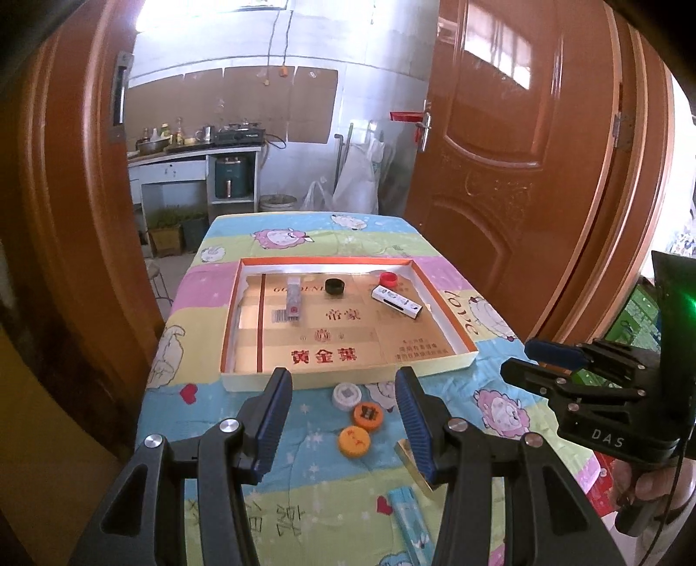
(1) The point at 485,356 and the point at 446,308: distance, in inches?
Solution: Roughly 3.6 inches.
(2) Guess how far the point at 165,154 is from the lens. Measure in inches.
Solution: Roughly 46.7 inches.
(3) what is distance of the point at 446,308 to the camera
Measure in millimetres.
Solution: Roughly 372 millimetres.
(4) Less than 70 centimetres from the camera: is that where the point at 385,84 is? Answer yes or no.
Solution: No.
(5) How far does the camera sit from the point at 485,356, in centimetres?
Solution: Roughly 34.2 centimetres.
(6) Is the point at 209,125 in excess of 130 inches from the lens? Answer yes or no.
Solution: No.
